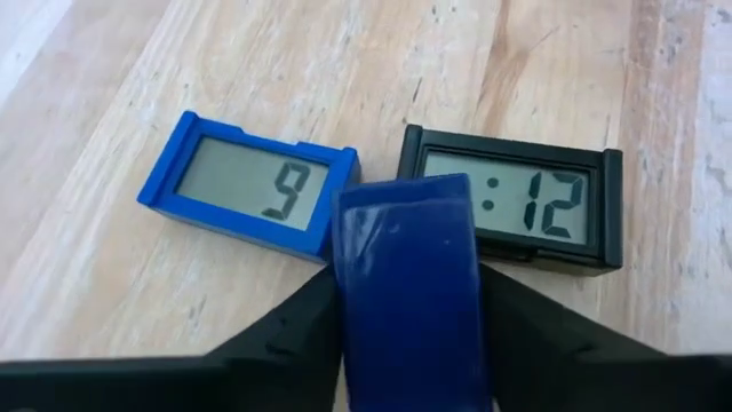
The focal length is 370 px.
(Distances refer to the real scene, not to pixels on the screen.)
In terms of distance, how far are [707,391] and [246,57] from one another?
0.527 feet

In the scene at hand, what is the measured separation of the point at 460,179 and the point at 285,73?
90 millimetres

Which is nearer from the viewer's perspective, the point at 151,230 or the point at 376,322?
the point at 376,322

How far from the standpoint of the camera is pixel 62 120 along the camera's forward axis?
5.87 inches

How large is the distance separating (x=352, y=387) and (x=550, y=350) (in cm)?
4.5

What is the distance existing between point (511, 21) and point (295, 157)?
0.321 ft

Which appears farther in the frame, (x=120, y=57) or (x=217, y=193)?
(x=120, y=57)

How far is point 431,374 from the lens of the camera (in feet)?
0.280

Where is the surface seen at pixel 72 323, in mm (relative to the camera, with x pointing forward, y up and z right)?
(127, -39, -103)

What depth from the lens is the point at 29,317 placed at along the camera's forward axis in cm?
12.9

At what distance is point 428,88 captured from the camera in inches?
5.34

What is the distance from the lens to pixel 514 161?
114 millimetres

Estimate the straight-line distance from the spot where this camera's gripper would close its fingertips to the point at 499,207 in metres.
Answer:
0.035

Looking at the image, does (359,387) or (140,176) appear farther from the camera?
(140,176)

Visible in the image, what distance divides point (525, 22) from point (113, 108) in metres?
0.165

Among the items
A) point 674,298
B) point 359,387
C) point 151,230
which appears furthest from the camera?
point 151,230

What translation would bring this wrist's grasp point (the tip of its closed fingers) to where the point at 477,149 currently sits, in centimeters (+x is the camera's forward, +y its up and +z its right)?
(0.5, 3.8, 2.3)

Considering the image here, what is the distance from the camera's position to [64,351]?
0.124 meters

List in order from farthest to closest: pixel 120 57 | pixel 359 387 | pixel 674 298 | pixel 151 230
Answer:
pixel 120 57 → pixel 151 230 → pixel 674 298 → pixel 359 387

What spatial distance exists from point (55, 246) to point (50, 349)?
36 mm

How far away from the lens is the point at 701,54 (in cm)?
12.8

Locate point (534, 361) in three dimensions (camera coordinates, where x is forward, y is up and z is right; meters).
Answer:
(0.069, -0.028, 0.031)

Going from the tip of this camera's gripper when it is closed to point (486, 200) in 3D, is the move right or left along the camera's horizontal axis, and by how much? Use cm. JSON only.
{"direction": "right", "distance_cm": 2.5}

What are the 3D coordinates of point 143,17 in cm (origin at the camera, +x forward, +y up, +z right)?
(16.1, 8.5, -9.9)

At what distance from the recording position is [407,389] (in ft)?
0.280

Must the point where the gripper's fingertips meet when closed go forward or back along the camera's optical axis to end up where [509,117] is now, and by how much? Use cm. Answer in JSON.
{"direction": "forward", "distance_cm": 1.9}

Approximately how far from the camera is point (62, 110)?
0.494 feet
